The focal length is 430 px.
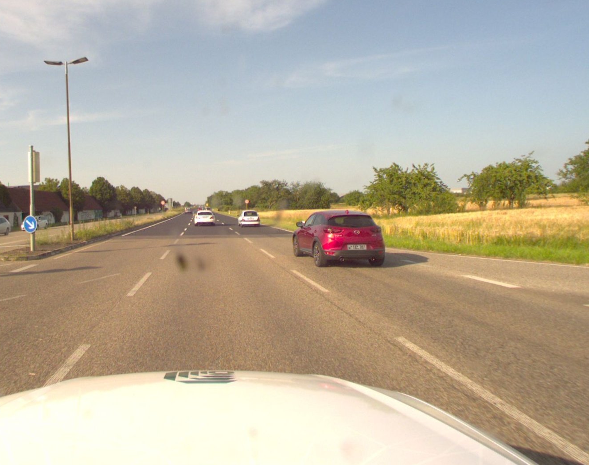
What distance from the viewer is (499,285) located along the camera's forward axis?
9586 millimetres

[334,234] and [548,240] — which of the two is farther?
[548,240]

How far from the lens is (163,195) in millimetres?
65433

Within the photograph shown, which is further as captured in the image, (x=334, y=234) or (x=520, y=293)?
(x=334, y=234)

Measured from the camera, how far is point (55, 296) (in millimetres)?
7121

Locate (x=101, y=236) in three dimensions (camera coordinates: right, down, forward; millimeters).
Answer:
(-10507, 261, 21665)

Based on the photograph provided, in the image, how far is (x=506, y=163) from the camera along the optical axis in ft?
154

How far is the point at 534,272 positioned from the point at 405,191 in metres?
32.5

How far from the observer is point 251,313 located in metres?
6.40

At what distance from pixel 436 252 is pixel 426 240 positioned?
11.0 feet

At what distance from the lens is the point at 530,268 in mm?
12285

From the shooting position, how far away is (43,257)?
13039 mm

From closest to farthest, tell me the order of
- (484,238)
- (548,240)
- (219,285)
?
1. (219,285)
2. (548,240)
3. (484,238)

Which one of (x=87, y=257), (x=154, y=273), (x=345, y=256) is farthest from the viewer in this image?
(x=87, y=257)

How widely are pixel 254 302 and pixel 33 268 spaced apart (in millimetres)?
7317

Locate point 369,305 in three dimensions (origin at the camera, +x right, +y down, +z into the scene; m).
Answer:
(1.06, 1.12, 7.35)

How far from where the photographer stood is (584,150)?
5061 centimetres

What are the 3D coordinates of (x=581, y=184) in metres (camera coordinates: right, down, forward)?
(26.56, -4.85, 49.32)

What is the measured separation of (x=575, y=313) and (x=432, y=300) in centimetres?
177

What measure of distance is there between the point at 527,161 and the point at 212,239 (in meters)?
36.4

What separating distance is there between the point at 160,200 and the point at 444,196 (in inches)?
1615

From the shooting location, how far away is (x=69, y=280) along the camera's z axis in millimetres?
8928

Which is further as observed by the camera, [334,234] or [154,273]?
[334,234]
